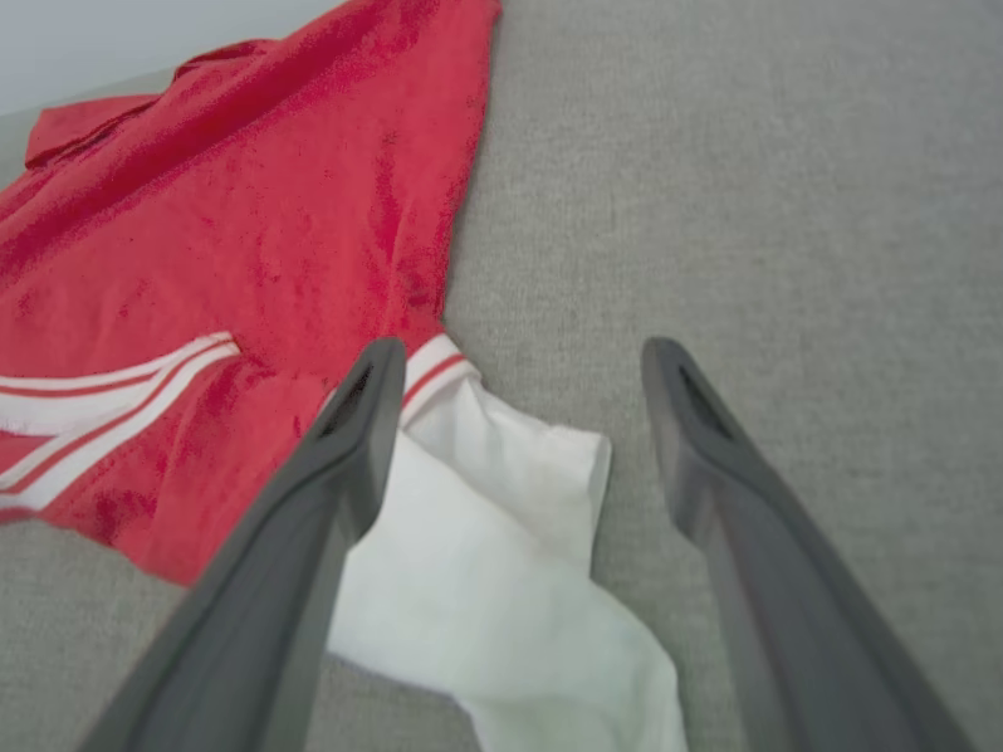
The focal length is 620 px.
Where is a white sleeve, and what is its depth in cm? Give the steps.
Location: (475, 614)
Endpoints: (476, 734), (604, 486)
Apparent span = √((604 - 476)² + (734 - 486)²) = 279 px
Real span ≈ 6.6 cm
Distance = focal length × real span / apparent span = 620 × 6.6 / 279 = 14.7 cm
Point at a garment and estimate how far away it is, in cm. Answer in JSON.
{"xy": [84, 385], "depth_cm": 23.5}
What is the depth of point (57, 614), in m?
0.195
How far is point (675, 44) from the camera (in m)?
0.286
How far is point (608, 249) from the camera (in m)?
0.218
